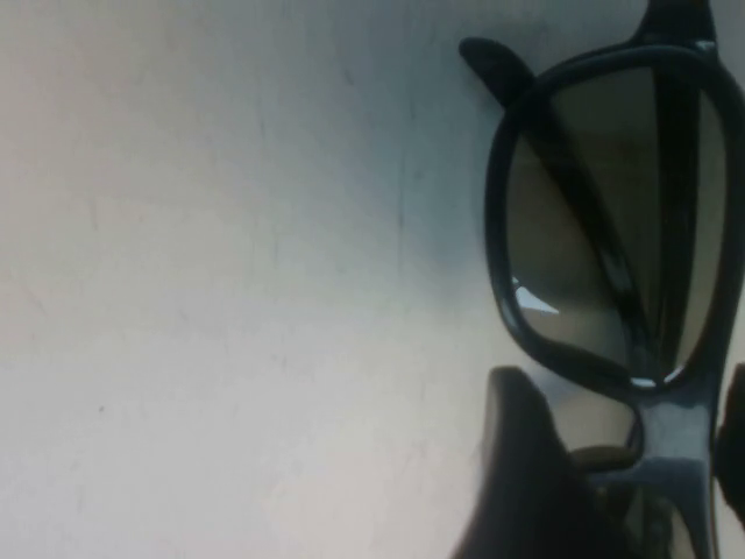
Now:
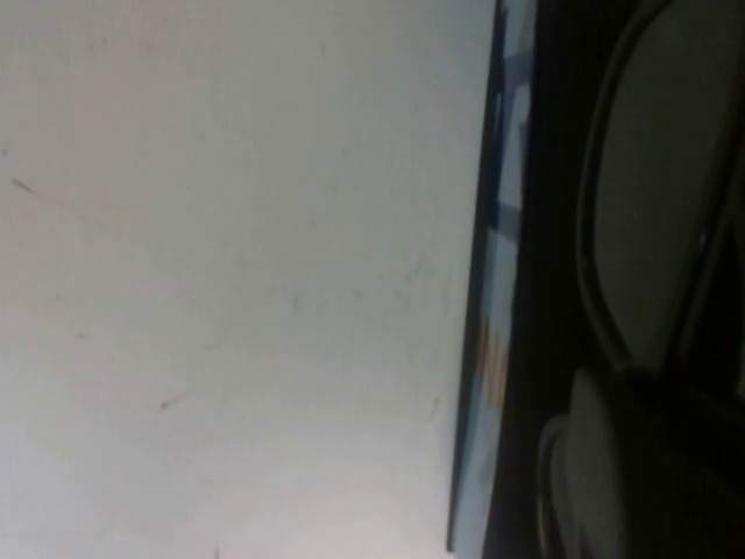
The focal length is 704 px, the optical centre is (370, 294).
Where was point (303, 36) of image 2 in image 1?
out of view
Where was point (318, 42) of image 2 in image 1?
out of view
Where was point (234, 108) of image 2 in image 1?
out of view
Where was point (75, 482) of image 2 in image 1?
out of view
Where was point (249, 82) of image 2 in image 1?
out of view
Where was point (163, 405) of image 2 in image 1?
out of view
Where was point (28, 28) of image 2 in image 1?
out of view
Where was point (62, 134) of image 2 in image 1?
out of view
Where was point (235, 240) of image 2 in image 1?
out of view
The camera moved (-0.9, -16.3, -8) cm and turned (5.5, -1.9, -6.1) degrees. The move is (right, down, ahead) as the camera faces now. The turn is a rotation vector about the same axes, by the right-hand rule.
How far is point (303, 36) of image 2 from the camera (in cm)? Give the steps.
In image 1: out of view, so can't triangulate
Depth by eye ≈ 17.4 cm
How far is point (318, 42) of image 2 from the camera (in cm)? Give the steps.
In image 1: out of view, so can't triangulate
Depth by eye ≈ 17.5 cm
